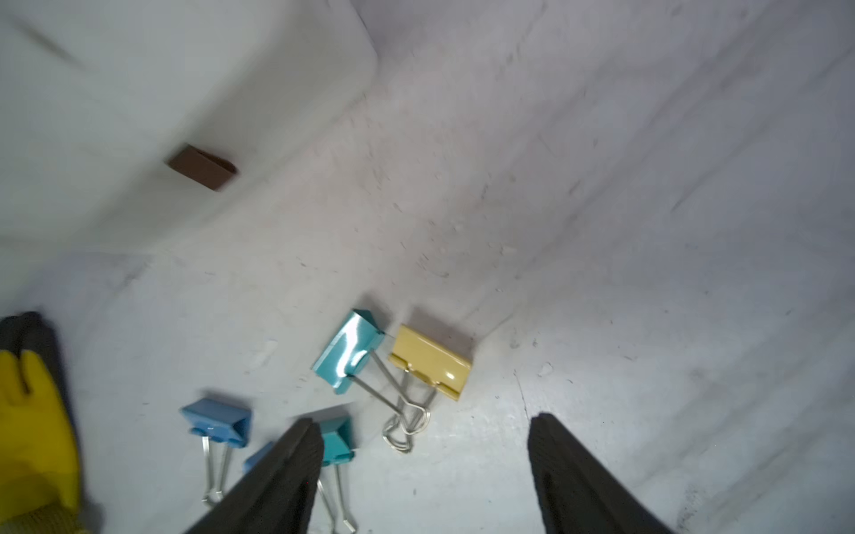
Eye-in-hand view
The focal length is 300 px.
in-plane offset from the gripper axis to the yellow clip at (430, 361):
right 4 mm, then down 52 mm
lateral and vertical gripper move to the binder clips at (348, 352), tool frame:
left 52 mm, then down 56 mm
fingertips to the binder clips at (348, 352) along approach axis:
96 mm
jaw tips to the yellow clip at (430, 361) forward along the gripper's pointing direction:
84 mm
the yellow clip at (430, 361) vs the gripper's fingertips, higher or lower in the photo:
higher
